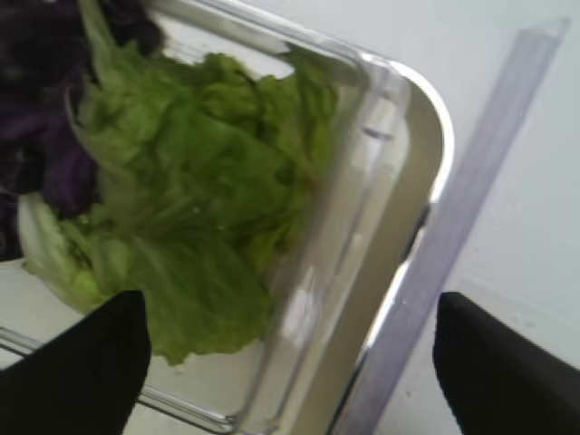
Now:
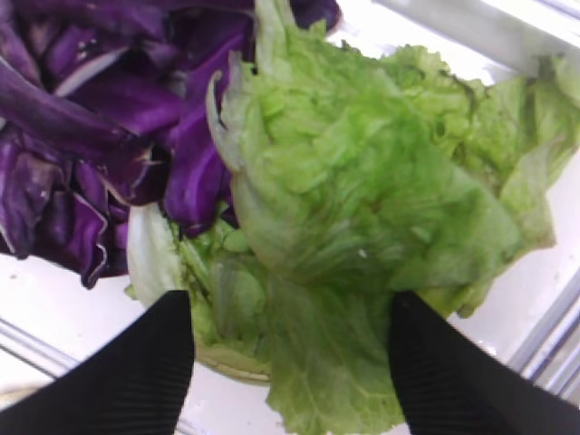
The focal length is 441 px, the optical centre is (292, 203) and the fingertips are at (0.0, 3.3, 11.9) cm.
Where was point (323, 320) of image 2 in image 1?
[174, 266]
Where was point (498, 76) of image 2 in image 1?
[286, 71]
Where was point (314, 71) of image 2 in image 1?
[134, 76]
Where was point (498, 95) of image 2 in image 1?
[287, 86]
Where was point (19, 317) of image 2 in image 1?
out of view
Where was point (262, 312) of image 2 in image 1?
[131, 268]
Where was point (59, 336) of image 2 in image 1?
out of view
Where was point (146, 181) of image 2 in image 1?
[21, 174]
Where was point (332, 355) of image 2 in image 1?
[184, 292]
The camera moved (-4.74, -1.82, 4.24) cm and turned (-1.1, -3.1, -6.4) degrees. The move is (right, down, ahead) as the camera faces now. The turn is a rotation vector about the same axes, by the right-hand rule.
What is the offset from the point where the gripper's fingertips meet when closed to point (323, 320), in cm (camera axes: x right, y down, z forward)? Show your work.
Same point in image 1: (174, 266)
Lens distortion: small
Corrected for the turn = (174, 266) rotated by (1.1, 3.1, 6.4) degrees = (194, 245)
Parallax in x = 194 - 323 = -129 px
Pixels from centre = 194 - 292 = -98 px
Depth = (focal length × move right - pixels from centre × move ahead) / parallax = (441 × (-4.74) - (-98) × 4.24) / (-129) = (-2090.34 - (-415.52)) / (-129) = -1674.82 / (-129) = 13.0 cm
Right of the camera = (x - centre x) × depth / focal length = (323 - 292) × 13.0 / 441 = 0.9 cm
Down from the camera = (y - centre y) × depth / focal length = (320 - 203) × 13.0 / 441 = 3.4 cm
Offset = (right, down, depth) - fingertips = (0.9, 3.4, 13.0) - (0.0, 3.3, 11.9) = (0.9, 0.1, 1.1) cm
If I closed now, would that point be between the fingertips? maybe
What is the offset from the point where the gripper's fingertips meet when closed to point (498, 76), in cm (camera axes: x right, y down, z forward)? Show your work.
Same point in image 1: (286, 71)
Lens distortion: small
Corrected for the turn = (286, 71) rotated by (1.1, 3.1, 6.4) degrees = (325, 63)
Parallax in x = 325 - 498 = -173 px
Pixels from centre = 325 - 292 = 33 px
Depth = (focal length × move right - pixels from centre × move ahead) / parallax = (441 × (-4.74) - 33 × 4.24) / (-173) = (-2090.34 - 139.92) / (-173) = -2230.26 / (-173) = 12.9 cm
Right of the camera = (x - centre x) × depth / focal length = (498 - 292) × 12.9 / 441 = 6.0 cm
Down from the camera = (y - centre y) × depth / focal length = (76 - 203) × 12.9 / 441 = -3.7 cm
Offset = (right, down, depth) - fingertips = (6.0, -3.7, 12.9) - (0.0, 3.3, 11.9) = (6.0, -7.0, 1.0) cm
If I closed now, would that point be between the fingertips? no
